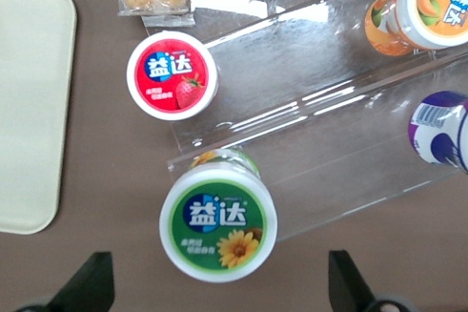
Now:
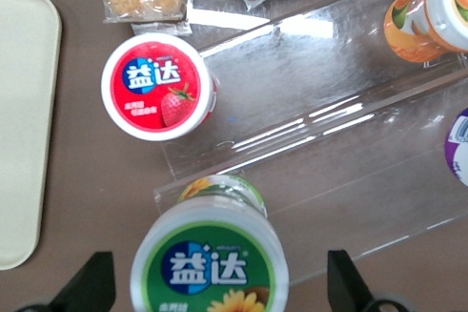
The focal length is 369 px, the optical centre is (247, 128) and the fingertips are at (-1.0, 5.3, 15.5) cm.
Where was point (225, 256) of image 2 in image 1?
[230, 205]
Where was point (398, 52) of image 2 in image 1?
[376, 47]
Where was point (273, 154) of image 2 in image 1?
[268, 132]
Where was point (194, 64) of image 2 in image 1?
[203, 57]
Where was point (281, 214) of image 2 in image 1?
[273, 183]
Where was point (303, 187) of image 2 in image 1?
[292, 160]
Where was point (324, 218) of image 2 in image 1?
[308, 185]
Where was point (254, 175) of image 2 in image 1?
[250, 150]
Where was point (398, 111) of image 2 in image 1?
[373, 97]
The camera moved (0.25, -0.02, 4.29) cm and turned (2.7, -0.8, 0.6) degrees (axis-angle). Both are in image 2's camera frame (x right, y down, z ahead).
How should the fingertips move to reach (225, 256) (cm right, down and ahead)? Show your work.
In image 1: (230, 205)
Lens distortion: small
Without the rotation = (230, 205) rotated by (-2.7, 0.8, -0.6) degrees = (236, 223)
Parallax in y = 223 - 256 = -33 px
Pixels from centre = 223 - 128 = 95 px
Depth = (focal length · move down - pixels from centre · move ahead) / parallax = (369 · (-0.02) - 95 · 4.29) / (-33) = (-7.38 - 407.55) / (-33) = -414.93 / (-33) = 12.6 cm
Right of the camera = (x - centre x) · depth / focal length = (225 - 247) · 12.6 / 369 = -0.8 cm
Down from the camera = (y - centre y) · depth / focal length = (256 - 128) · 12.6 / 369 = 4.4 cm
From the fingertips = (right, down, depth) - fingertips = (-0.8, 4.4, 12.6) - (-1.0, 5.3, 15.5) = (0.2, -0.9, -2.9) cm
Between the fingers? maybe
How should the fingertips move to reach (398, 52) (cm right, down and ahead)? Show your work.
In image 1: (376, 47)
Lens distortion: small
Without the rotation = (376, 47) rotated by (-2.7, 0.8, -0.6) degrees = (380, 63)
Parallax in x = 380 - 398 = -18 px
Pixels from centre = 380 - 247 = 133 px
Depth = (focal length · move right - pixels from centre · move ahead) / parallax = (369 · 0.25 - 133 · 4.29) / (-18) = (92.25 - 570.57) / (-18) = -478.32 / (-18) = 26.6 cm
Right of the camera = (x - centre x) · depth / focal length = (398 - 247) · 26.6 / 369 = 10.9 cm
Down from the camera = (y - centre y) · depth / focal length = (52 - 128) · 26.6 / 369 = -5.5 cm
From the fingertips = (right, down, depth) - fingertips = (10.9, -5.5, 26.6) - (-1.0, 5.3, 15.5) = (11.9, -10.8, 11.1) cm
Between the fingers? no
